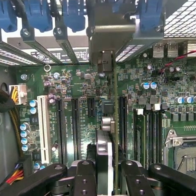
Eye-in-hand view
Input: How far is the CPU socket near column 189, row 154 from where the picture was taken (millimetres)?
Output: 221mm.
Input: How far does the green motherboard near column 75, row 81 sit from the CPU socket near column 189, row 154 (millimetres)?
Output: 184mm.
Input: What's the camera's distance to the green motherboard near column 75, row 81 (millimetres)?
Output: 208mm.
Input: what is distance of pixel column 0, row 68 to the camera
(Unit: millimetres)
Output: 180mm.
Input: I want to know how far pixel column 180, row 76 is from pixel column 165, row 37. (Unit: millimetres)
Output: 64mm.
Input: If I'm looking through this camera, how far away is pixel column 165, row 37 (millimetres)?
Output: 176mm.
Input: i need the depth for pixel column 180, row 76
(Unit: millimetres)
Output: 215mm.
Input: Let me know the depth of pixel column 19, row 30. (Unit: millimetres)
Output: 97mm.
